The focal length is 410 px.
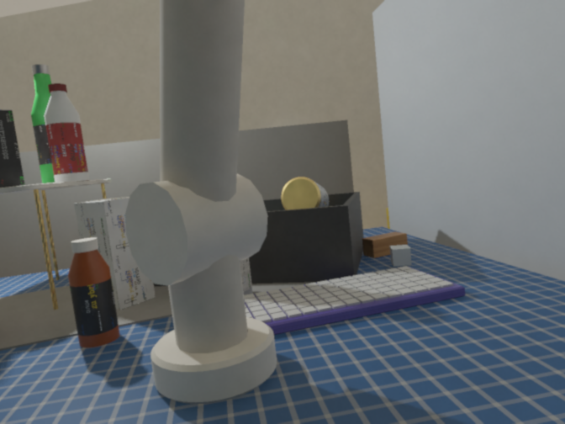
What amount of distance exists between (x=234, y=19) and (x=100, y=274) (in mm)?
340

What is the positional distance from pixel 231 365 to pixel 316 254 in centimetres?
33.4

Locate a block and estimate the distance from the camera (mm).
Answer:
(382, 244), 800 mm

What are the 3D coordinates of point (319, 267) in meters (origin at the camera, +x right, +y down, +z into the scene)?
(0.058, 0.089, 0.661)

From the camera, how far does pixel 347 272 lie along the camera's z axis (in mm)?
650

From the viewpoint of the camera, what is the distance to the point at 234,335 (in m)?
0.374

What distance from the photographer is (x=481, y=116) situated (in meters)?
0.727

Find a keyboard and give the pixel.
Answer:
(347, 299)

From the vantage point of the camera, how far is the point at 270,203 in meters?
0.930

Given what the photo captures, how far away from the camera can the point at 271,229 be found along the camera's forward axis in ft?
2.207

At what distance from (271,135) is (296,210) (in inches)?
27.42

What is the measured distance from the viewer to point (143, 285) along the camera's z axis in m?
0.652

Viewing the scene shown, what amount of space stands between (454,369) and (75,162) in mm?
678

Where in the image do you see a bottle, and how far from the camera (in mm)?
[65, 137], 718 mm

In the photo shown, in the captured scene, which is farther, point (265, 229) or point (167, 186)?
point (265, 229)

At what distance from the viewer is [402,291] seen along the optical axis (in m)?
0.534

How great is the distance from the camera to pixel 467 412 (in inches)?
11.98

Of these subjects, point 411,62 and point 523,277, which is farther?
point 411,62

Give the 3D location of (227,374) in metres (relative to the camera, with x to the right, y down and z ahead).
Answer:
(-0.047, 0.137, 0.344)
